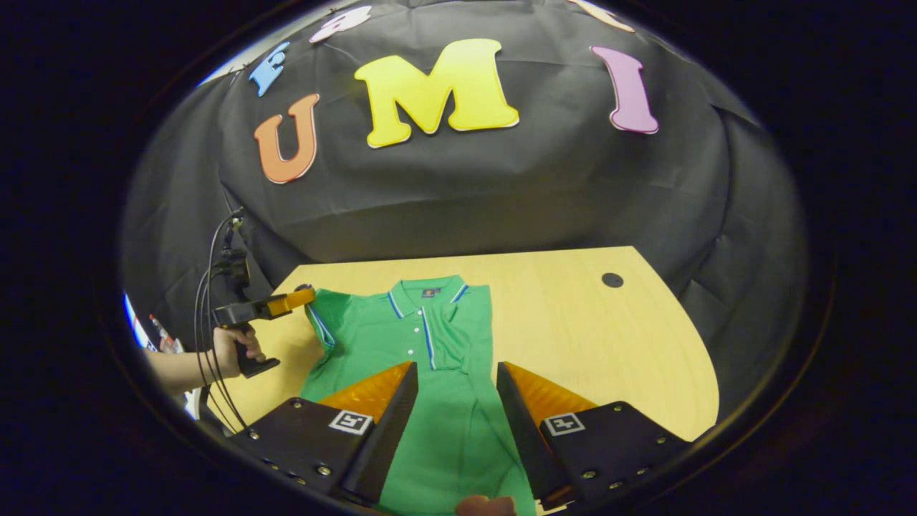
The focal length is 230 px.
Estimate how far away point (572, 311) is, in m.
0.402
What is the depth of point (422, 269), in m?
0.592
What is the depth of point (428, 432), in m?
0.234
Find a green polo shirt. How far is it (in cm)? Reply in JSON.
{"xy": [421, 323], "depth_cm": 41.9}
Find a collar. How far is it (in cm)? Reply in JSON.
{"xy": [450, 284], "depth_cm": 51.2}
